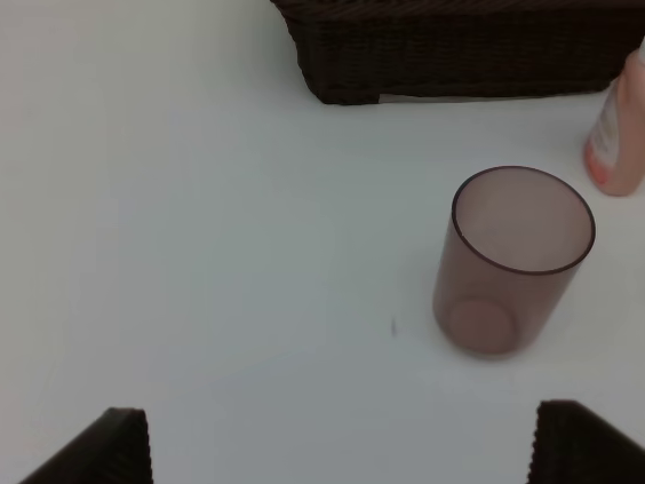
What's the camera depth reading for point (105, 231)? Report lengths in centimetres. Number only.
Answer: 45.5
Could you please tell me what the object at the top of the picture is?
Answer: It is a dark brown basket with a woven look.
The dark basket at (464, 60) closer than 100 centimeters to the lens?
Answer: Yes.
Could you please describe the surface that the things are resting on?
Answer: A plain, smooth white surface.
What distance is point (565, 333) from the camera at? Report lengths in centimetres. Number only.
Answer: 41.3
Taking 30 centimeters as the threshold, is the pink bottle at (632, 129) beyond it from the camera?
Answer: Yes.
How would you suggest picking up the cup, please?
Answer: Please grip it gently around its sides and keep it upright, in case there is anything inside.
